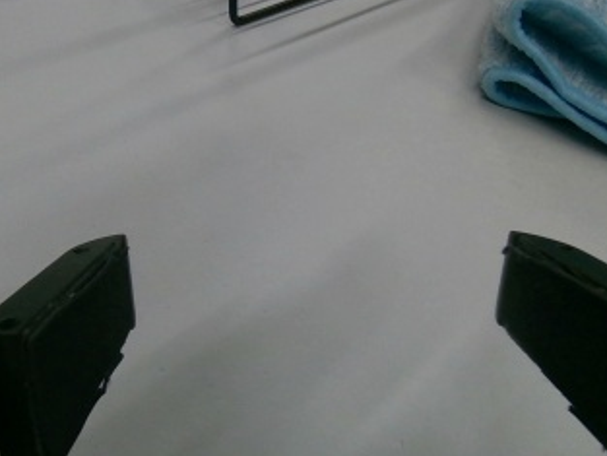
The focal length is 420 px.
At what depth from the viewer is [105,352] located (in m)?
0.08

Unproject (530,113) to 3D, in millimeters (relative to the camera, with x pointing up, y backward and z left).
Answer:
(56, -215, -111)

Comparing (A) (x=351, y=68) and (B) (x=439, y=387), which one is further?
(A) (x=351, y=68)

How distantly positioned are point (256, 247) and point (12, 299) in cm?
9.3

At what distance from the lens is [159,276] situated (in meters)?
0.14

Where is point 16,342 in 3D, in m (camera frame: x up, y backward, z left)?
(-0.016, -0.055, 0.040)

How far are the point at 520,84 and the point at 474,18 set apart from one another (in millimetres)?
74

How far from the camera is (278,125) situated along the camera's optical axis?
0.614ft

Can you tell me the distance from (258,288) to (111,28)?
0.540 ft

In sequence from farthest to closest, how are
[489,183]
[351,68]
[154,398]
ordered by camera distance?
[351,68] > [489,183] > [154,398]

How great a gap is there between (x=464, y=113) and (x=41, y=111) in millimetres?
193

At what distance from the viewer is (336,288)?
147 millimetres

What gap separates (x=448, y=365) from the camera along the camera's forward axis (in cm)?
13.7

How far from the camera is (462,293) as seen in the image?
0.15 metres

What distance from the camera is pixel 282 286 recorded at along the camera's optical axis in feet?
0.47

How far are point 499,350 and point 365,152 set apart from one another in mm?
92

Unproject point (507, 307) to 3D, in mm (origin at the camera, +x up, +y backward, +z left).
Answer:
(-17, -91, -42)

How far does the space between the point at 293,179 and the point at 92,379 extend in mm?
114

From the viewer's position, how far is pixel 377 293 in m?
0.15

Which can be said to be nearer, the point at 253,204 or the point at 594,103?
the point at 253,204

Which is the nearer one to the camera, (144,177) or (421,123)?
(144,177)

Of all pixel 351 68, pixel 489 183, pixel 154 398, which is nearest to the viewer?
pixel 154 398

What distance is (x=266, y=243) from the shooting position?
153 mm
